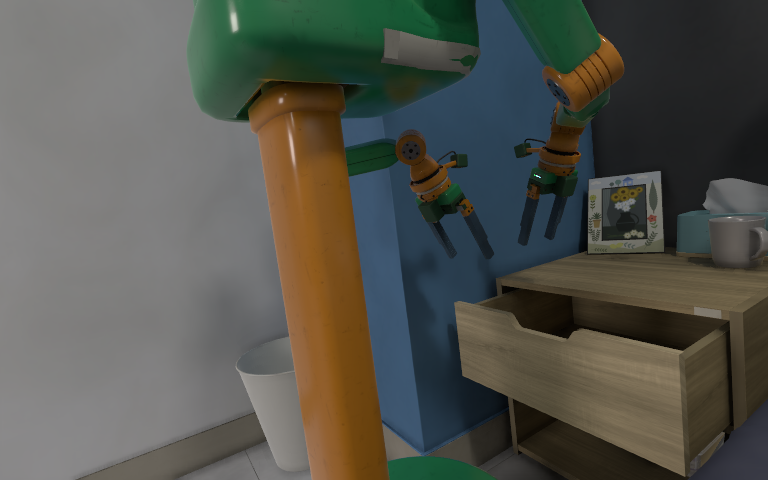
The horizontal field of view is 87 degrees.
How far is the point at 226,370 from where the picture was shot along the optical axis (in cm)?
119.6

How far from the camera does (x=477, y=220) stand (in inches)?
27.55

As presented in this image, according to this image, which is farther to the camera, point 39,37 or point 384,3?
point 39,37

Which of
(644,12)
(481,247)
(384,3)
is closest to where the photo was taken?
(384,3)

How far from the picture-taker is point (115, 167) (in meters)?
1.043

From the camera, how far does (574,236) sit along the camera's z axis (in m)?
1.213

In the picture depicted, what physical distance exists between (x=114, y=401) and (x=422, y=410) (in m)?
0.804

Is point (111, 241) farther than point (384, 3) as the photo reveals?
Yes

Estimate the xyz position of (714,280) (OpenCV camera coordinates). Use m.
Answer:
(0.622, 0.076, 0.757)

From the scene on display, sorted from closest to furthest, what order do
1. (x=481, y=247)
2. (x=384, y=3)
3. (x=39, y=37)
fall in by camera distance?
(x=384, y=3) < (x=481, y=247) < (x=39, y=37)

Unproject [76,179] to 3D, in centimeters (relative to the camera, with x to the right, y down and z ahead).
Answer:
(-76.5, -15.1, 100.1)

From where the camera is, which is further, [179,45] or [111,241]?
[179,45]

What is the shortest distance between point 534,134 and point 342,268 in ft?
2.816

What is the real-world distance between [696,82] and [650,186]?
10.57 inches

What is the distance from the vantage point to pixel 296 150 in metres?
0.438

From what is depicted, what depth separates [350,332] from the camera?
46.9 cm

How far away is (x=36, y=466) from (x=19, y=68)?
950 mm

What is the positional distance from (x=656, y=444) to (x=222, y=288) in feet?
3.506

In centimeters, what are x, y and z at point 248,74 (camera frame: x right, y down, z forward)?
(-13.1, -16.0, 38.8)

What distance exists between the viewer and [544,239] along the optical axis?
1.141 m

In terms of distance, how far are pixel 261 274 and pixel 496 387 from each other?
2.498ft

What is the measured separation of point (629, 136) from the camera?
1.153 meters

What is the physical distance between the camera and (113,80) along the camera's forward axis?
3.399 feet
